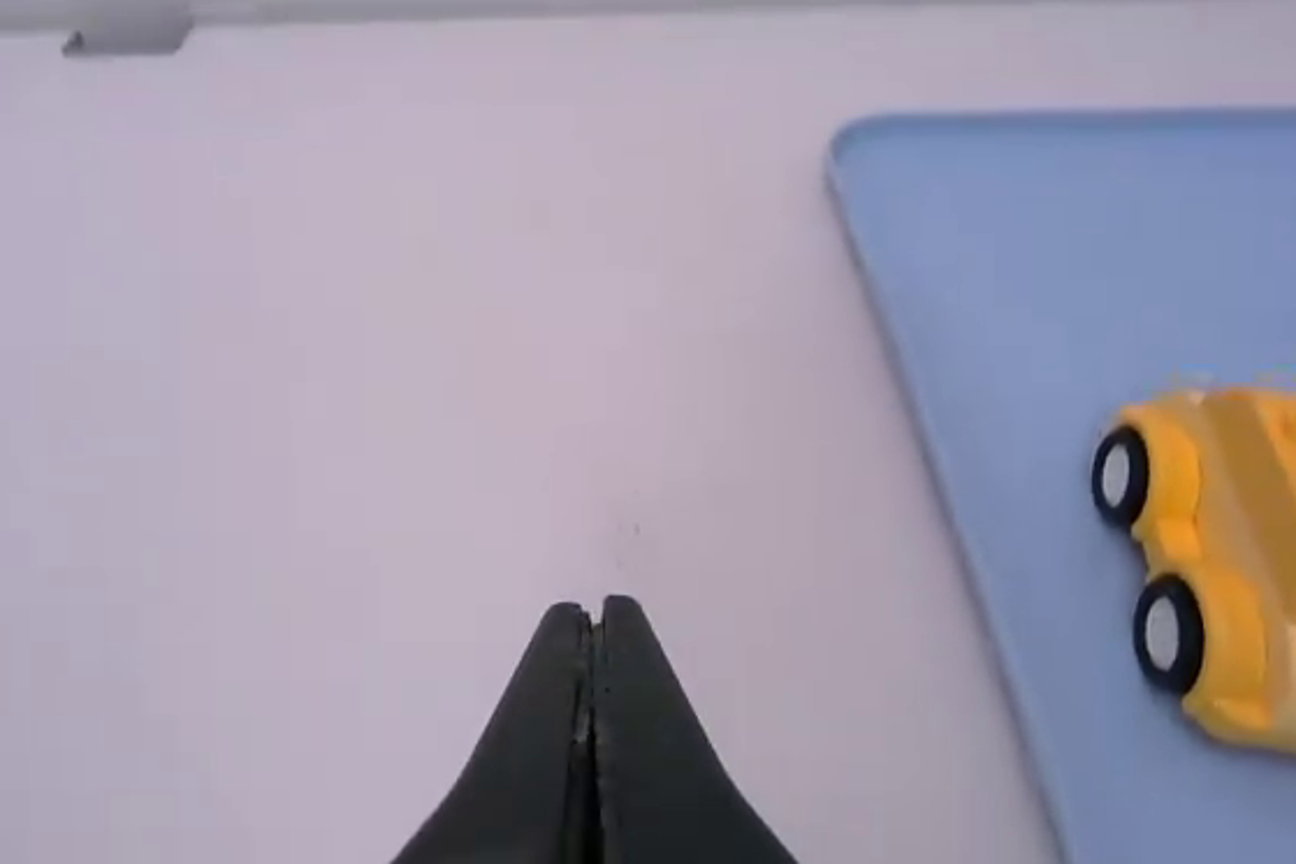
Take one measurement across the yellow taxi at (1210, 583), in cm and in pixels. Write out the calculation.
Real span ≈ 8.6 cm
Opposite edges: (1210, 392), (1210, 737)
Span in the image = 737 - 392 = 345 px
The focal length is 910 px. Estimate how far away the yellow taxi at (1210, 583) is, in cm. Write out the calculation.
Depth = focal length * real span / span in the image = 910 * 8.6 / 345 = 22.7 cm
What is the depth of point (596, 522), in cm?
27.1
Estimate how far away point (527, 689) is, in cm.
7.3
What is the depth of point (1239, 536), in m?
0.214
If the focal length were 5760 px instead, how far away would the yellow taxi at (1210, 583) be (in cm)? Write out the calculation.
Depth = focal length * real span / span in the image = 5760 * 8.6 / 345 = 143.6 cm
